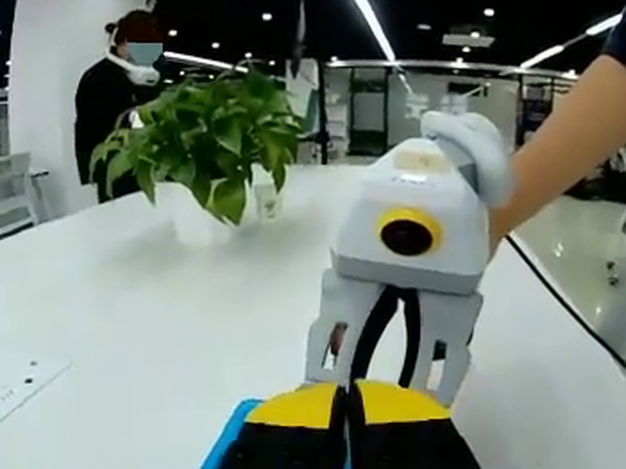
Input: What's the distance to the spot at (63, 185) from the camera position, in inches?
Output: Estimated at 99.3 in.
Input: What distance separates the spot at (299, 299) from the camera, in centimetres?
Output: Close to 49.1 cm.
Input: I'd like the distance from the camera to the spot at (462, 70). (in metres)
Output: That's 4.883 m.
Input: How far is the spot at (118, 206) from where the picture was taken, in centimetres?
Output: The spot at (118, 206) sits about 105.0 cm away.
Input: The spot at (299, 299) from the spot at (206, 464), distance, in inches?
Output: Estimated: 12.4 in.
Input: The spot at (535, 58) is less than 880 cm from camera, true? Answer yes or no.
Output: Yes.
